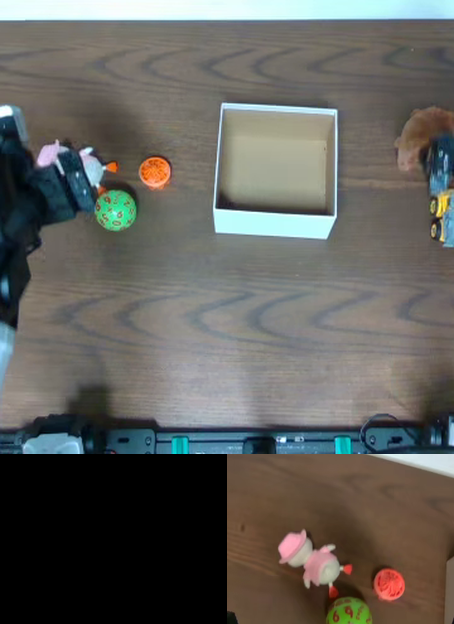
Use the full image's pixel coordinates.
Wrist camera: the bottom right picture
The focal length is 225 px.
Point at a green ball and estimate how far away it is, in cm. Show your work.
Position in the image: (349, 621)
Edges: (326, 620), (371, 620)
Apparent size = 371 − 326 = 45 px
Real size ≈ 6.2 cm
Depth = focal length × real size / apparent size = 225 × 6.2 / 45 = 31.0 cm
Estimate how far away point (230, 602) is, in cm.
34.7
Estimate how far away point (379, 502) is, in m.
0.49
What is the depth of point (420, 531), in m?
0.47
